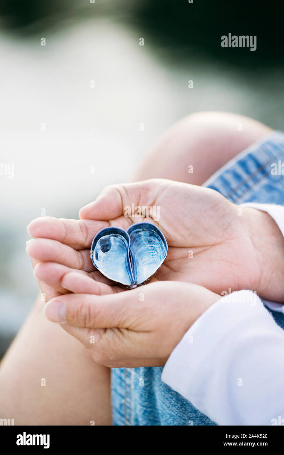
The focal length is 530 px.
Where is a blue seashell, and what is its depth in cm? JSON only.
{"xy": [129, 253], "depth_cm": 38.5}
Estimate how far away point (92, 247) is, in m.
0.354
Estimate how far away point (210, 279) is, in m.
0.364
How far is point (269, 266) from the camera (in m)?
0.377
